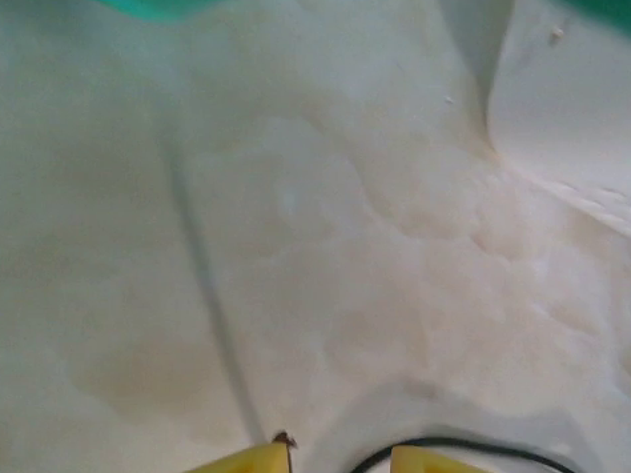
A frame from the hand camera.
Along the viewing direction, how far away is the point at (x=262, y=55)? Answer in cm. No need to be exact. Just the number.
12
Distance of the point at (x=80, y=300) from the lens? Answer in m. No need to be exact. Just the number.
0.10
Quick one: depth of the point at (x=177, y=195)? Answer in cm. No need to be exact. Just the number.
11
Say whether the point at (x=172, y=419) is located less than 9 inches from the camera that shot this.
Yes
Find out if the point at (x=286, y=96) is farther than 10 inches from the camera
No
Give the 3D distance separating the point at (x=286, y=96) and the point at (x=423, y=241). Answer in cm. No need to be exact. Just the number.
5
